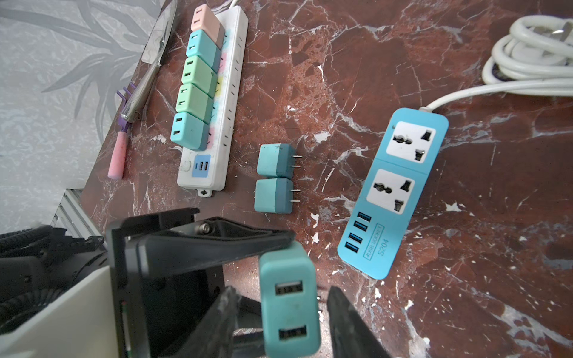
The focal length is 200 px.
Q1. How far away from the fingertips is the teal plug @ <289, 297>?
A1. I'd put it at 0.3 inches.

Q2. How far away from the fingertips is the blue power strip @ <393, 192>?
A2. I'd put it at 6.2 inches.

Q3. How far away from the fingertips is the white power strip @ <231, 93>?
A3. I'd put it at 12.3 inches.

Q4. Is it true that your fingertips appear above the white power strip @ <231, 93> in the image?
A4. No.

